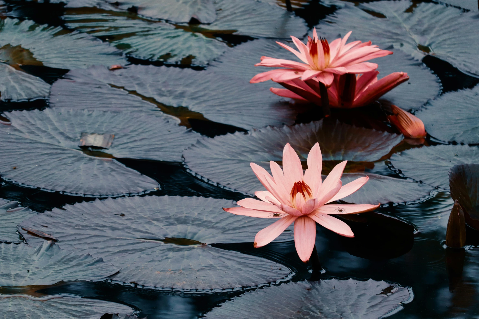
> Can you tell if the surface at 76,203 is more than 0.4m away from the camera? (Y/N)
Y
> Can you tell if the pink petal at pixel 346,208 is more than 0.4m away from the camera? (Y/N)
Y
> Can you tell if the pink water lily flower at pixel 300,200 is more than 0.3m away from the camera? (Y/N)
Y
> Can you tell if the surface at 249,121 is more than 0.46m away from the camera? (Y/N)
Y
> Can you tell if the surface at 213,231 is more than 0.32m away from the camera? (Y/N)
Y
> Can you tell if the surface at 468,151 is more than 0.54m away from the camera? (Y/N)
Y
